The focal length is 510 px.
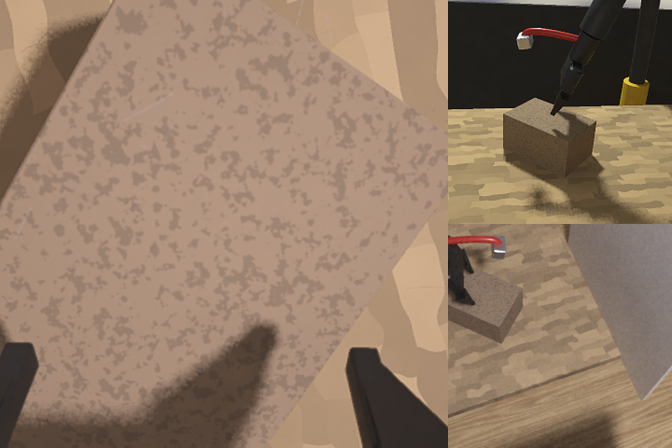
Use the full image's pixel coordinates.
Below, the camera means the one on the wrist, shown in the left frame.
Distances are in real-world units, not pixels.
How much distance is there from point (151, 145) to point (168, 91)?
0.02 meters

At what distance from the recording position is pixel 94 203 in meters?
0.15

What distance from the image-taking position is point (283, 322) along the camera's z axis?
0.550 ft

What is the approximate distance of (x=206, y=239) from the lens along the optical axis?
0.525 feet

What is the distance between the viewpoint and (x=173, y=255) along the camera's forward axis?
16.0 cm

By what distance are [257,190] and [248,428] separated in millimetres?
82

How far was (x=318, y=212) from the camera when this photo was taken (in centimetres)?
16.0

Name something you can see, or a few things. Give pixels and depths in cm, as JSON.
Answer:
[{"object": "box", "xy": [187, 233], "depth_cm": 15.9}]

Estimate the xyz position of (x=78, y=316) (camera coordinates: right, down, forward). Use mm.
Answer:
(-46, 29, 163)

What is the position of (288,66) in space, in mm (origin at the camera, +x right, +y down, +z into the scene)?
(19, -46, 150)

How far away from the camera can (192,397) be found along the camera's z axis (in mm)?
172

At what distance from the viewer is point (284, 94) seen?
152 millimetres

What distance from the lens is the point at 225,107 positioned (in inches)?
5.96

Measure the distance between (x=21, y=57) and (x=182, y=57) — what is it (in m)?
0.12

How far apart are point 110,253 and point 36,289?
0.085 feet
